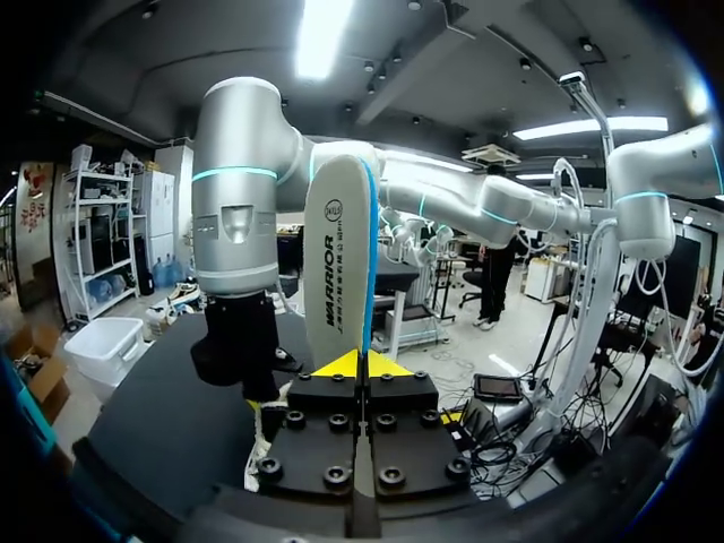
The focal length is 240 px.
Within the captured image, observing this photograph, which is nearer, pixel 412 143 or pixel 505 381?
pixel 505 381

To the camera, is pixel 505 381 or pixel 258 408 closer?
pixel 258 408

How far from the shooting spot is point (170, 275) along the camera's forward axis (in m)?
2.880

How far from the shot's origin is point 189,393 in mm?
360

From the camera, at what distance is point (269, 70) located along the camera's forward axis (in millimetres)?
2559

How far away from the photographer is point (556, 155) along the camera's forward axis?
11.526 feet

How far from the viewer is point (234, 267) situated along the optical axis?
0.663ft

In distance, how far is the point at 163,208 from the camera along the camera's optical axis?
10.022 feet

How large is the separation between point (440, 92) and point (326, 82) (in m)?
1.944

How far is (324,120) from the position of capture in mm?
4137

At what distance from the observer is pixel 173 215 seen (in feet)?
11.261

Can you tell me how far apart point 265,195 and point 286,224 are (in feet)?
15.193

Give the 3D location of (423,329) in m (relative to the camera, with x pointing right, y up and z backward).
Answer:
(0.511, -0.550, -1.973)

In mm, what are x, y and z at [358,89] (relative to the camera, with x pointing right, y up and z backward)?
(-110, 3059, -3330)

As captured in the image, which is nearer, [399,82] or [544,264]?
[399,82]

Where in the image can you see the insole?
(341, 260)

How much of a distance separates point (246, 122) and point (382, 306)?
2.221m

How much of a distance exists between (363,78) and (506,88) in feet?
7.662
